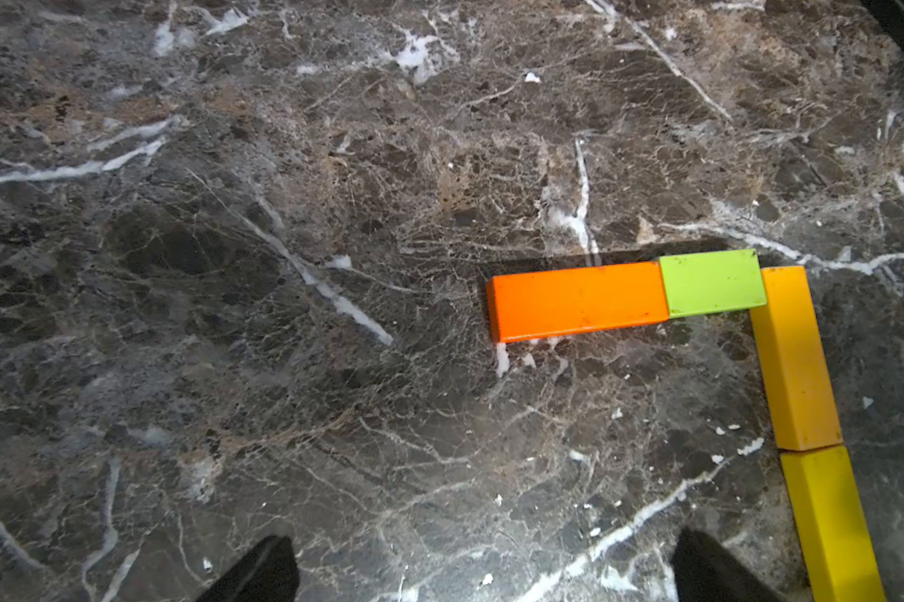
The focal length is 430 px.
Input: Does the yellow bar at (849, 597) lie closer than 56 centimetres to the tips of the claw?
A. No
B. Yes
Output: B
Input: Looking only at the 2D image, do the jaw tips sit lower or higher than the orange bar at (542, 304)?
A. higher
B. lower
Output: B
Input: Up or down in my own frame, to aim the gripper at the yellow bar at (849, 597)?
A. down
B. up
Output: A
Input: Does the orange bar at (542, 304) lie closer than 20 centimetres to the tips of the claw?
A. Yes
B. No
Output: A
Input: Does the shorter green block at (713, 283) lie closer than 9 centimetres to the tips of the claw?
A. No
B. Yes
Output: A
